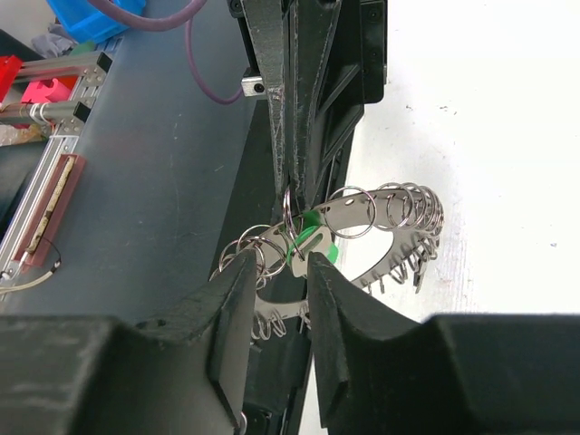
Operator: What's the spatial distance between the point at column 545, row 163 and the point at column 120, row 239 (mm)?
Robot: 570 millimeters.
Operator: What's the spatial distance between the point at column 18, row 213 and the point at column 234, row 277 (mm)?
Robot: 728 millimeters.
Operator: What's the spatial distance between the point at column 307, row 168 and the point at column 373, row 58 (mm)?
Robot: 75 millimeters.
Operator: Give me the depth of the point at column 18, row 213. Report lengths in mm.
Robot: 654 millimeters.
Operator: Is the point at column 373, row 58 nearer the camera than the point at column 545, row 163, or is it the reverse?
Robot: The point at column 373, row 58.
